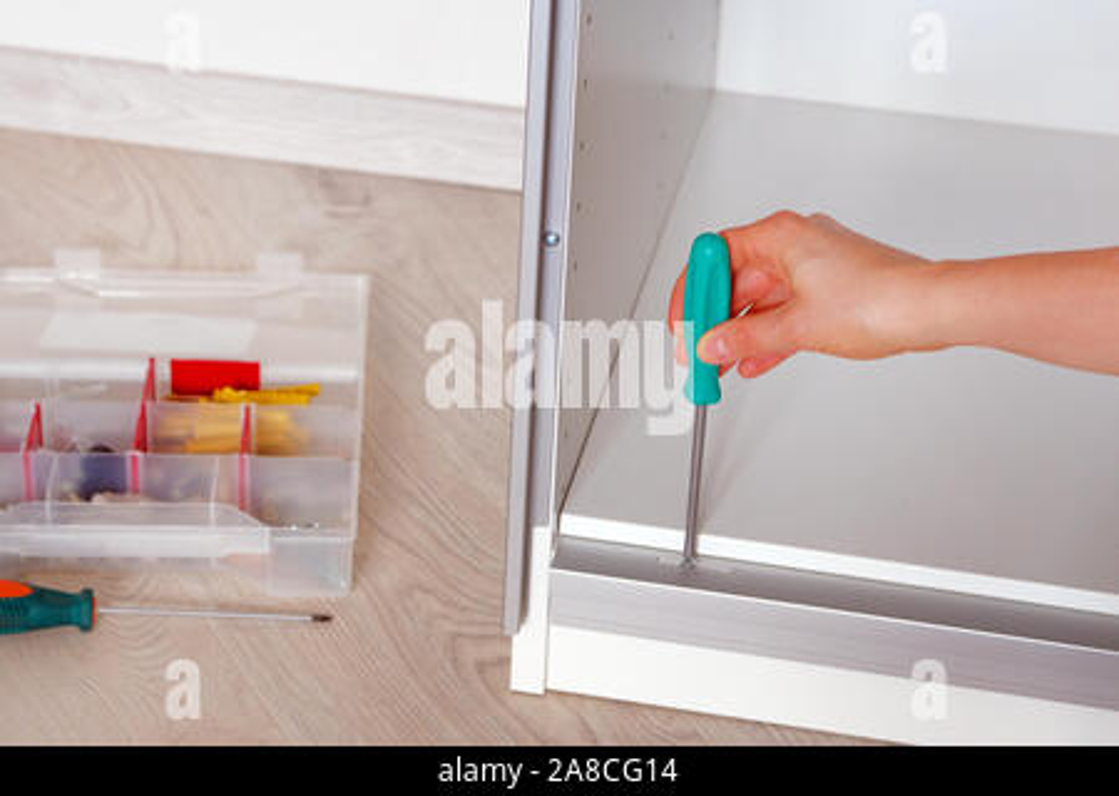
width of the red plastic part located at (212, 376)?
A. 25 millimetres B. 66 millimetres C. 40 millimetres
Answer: A.
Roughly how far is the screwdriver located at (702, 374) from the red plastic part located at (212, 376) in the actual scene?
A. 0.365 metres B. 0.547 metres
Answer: B.
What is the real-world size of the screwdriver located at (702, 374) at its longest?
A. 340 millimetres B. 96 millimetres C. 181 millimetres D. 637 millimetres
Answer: C.
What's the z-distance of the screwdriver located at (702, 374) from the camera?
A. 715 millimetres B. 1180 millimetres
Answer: B.
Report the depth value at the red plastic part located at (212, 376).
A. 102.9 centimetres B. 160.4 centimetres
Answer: B.
